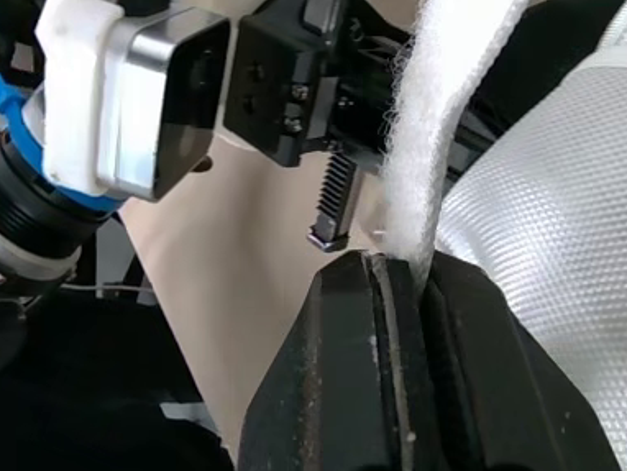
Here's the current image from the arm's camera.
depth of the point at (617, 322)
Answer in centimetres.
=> 11.7
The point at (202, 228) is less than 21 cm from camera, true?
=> no
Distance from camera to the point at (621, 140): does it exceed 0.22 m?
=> no
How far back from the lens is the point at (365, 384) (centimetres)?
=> 6.2
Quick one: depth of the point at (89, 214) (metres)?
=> 0.275
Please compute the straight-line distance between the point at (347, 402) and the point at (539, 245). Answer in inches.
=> 3.5
